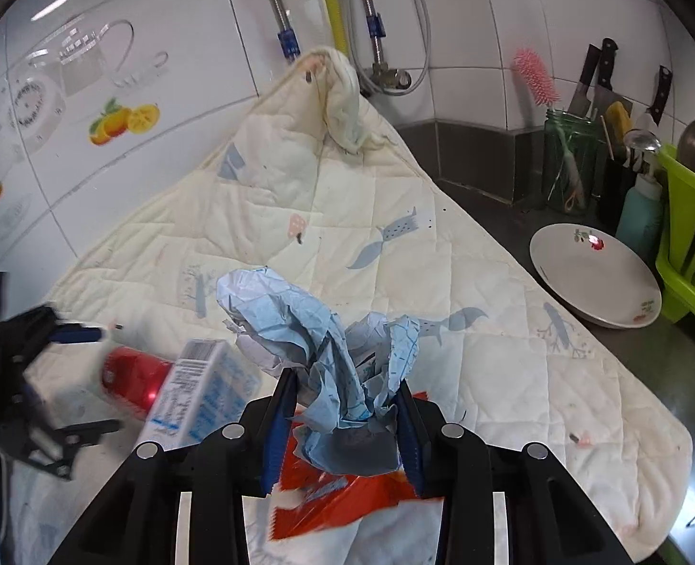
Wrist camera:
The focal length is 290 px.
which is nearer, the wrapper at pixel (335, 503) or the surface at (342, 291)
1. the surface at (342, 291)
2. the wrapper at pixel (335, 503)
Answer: 2
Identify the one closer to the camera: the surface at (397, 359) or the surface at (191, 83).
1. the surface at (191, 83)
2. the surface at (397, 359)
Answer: 2
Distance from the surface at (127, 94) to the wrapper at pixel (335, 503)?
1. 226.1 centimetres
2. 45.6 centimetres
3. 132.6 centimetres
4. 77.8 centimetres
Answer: 2
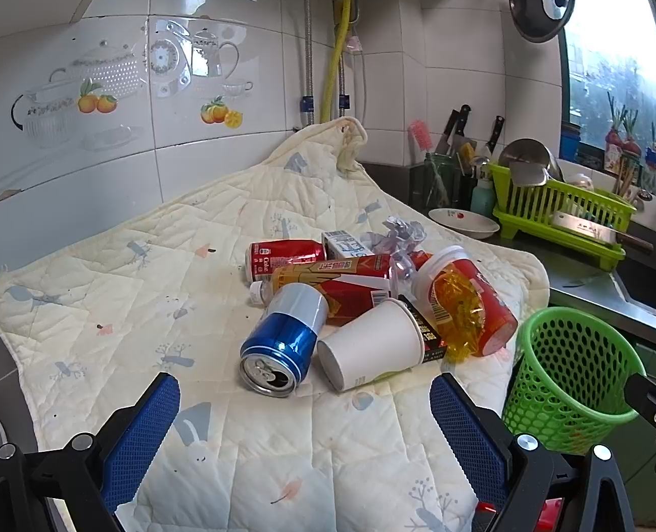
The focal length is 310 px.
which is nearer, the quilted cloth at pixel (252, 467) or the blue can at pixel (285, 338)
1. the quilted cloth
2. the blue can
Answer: 1
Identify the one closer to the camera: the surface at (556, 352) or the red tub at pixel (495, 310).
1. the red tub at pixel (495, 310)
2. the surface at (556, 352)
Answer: 1
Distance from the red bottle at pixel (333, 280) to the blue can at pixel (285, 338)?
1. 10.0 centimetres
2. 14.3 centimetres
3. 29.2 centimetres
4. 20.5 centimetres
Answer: 1
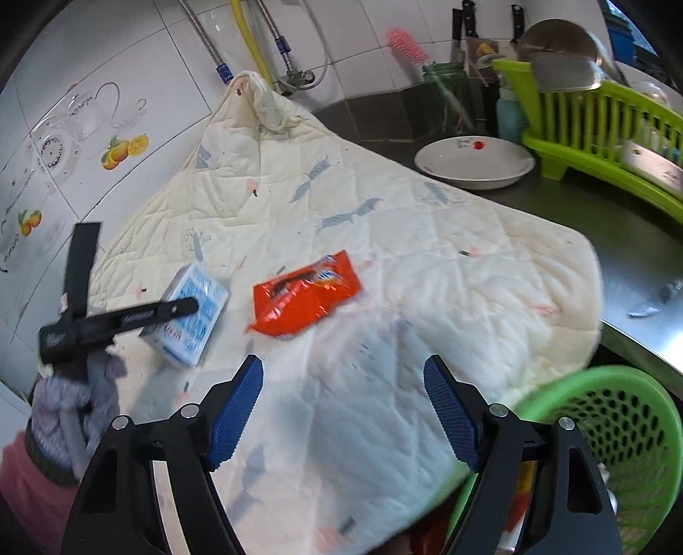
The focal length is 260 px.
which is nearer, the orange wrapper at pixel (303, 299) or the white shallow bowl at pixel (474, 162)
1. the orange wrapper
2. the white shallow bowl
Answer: 1
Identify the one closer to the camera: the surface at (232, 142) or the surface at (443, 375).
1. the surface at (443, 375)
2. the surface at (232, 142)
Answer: 1
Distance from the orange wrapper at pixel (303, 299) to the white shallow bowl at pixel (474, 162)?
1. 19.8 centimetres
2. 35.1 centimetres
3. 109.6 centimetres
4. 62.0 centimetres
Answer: 2
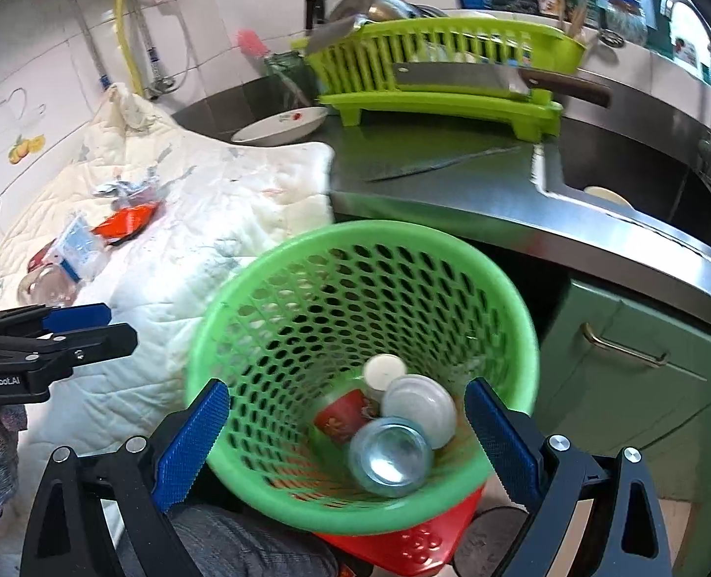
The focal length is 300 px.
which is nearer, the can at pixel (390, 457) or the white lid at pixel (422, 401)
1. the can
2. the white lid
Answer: 1
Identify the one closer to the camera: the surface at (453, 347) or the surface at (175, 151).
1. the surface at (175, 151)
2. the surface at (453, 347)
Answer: 2
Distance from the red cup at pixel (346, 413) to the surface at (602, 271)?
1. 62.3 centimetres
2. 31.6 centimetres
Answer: 2
